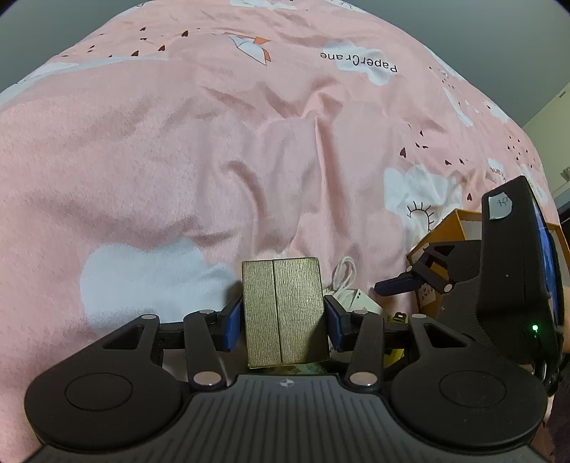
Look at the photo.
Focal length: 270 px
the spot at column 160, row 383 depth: 5.4 centimetres.
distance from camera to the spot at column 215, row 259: 15.8 centimetres.
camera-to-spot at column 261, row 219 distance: 19.8 centimetres.
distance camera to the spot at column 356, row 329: 10.3 centimetres.
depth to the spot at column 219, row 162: 18.0 centimetres.
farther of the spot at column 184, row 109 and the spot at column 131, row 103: The spot at column 184, row 109.
